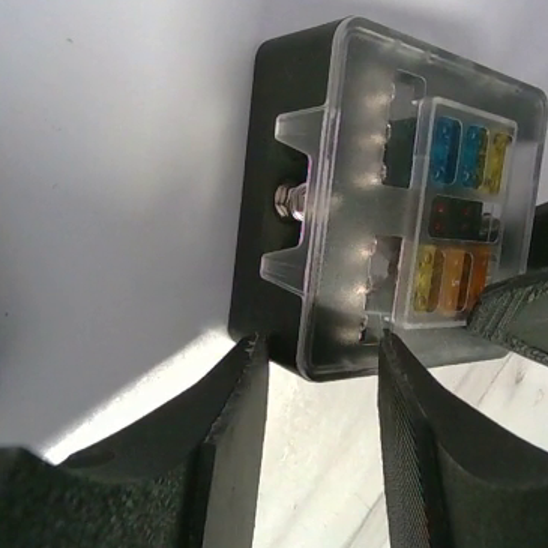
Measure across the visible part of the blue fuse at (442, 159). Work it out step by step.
Real span ≈ 1.7 cm
Edges: (440, 184), (448, 117)
Apparent span = √((448 - 440)² + (184 - 117)²) = 67 px
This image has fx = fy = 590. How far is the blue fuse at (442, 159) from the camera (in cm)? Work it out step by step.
Distance from the camera = focal length × real span / apparent span = 590 × 1.7 / 67 = 15.0 cm
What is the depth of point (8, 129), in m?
0.12
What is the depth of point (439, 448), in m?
0.08
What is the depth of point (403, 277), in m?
0.15
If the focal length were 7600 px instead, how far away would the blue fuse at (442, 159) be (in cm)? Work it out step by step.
Distance from the camera = focal length × real span / apparent span = 7600 × 1.7 / 67 = 192.8 cm
